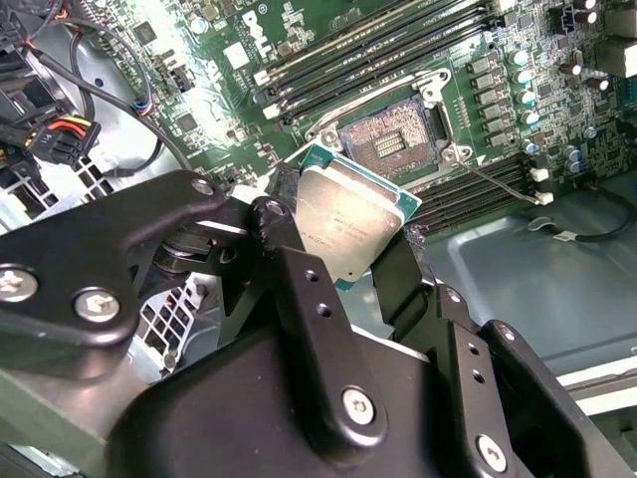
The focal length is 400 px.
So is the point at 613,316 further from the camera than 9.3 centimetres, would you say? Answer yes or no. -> yes
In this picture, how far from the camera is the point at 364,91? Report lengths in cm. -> ~26 centimetres
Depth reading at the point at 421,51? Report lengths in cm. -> ~24 centimetres
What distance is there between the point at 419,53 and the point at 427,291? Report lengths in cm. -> ~18 centimetres
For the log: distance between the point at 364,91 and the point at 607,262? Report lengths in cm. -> ~18 centimetres
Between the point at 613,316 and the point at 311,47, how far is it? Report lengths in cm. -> ~23 centimetres
